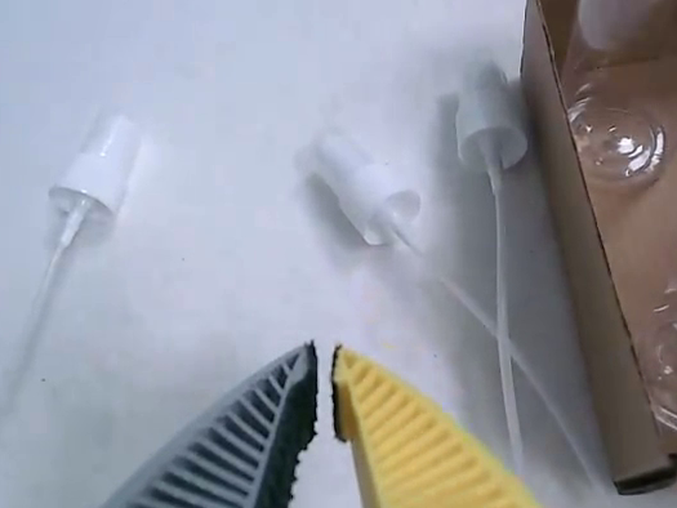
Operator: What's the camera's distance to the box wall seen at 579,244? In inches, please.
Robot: 6.2
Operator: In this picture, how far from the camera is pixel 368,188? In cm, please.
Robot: 19.5
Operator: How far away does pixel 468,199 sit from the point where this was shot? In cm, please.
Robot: 20.4
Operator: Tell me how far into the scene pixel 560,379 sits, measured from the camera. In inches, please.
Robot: 6.7
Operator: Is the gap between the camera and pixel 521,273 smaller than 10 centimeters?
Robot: nope
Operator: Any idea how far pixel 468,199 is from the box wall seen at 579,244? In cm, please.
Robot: 5.4
